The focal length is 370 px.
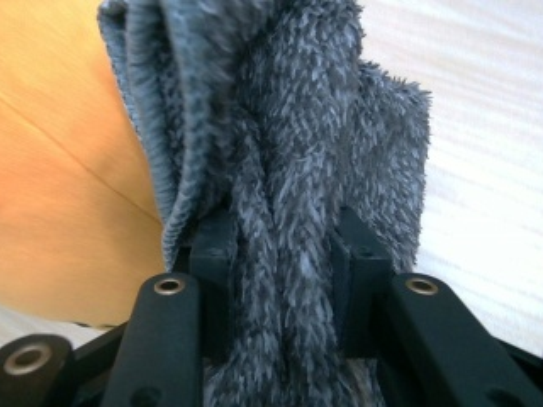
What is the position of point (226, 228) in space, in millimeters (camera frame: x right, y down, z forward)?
(-10, 6, 83)

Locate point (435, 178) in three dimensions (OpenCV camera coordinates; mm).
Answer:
(86, -13, 203)

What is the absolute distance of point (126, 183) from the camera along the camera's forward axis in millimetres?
89

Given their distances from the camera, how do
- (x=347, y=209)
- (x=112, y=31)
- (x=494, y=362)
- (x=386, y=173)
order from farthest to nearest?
(x=386, y=173)
(x=347, y=209)
(x=112, y=31)
(x=494, y=362)

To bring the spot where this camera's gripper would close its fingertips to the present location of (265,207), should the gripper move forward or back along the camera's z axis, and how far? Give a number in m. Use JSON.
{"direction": "back", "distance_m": 0.025}

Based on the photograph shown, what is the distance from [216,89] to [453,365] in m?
0.07

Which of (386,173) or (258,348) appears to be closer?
(258,348)

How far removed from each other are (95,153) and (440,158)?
18.1cm

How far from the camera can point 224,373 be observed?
7.7cm

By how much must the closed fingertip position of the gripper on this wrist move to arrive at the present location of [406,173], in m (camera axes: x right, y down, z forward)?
(0.044, -0.018, 0.010)

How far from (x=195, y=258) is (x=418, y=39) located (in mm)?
238

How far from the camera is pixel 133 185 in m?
0.09

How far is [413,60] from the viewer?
0.24 m

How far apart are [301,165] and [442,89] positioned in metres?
0.18

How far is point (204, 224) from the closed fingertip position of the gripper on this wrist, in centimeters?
3.2

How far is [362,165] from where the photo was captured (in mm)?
116

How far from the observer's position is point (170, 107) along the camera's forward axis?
0.270 feet

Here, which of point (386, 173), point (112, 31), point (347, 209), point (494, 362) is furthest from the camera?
point (386, 173)

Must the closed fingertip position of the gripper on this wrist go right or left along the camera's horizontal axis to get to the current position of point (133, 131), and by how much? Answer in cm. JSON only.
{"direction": "left", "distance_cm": 3.3}

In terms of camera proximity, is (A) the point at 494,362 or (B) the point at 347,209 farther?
(B) the point at 347,209

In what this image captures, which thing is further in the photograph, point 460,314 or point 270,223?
point 270,223

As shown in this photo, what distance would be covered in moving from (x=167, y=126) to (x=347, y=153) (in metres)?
0.05

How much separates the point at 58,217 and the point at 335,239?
0.08 meters

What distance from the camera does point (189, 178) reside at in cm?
8.3

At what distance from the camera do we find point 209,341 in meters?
0.07

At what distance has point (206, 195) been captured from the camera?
3.50 inches

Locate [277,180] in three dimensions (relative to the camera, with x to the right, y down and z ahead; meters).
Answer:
(0.001, -0.006, 0.089)
